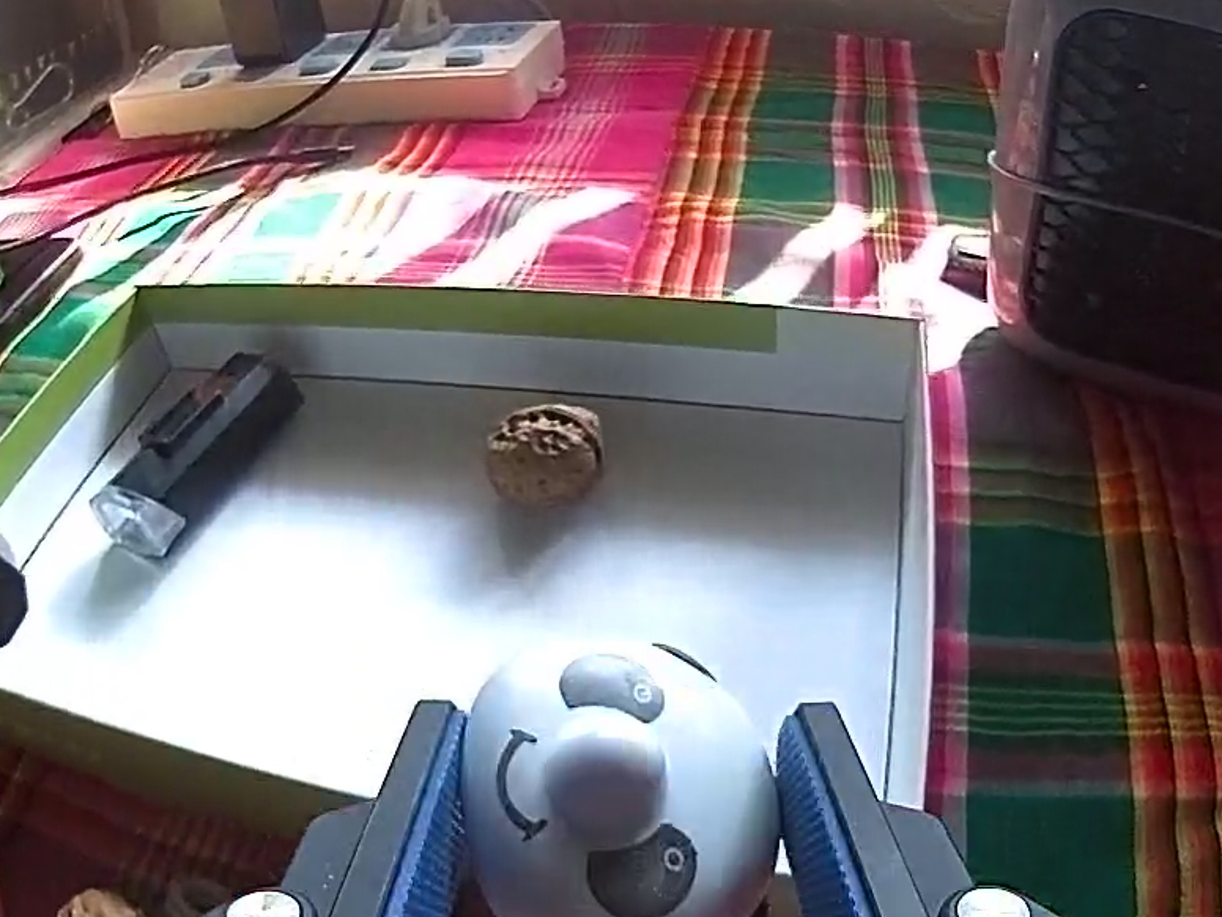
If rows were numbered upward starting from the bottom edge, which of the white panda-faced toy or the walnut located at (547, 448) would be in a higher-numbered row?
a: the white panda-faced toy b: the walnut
b: the walnut

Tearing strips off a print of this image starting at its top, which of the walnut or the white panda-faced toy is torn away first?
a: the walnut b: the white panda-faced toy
a: the walnut

